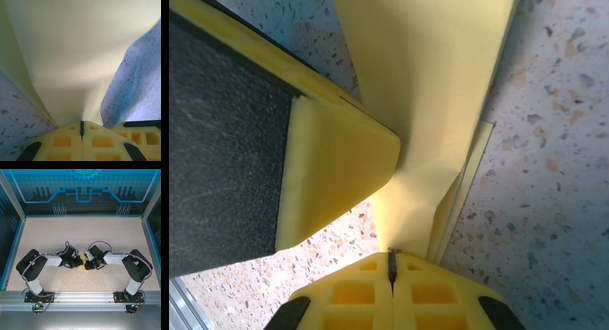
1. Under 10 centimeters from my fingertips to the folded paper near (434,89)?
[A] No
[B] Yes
B
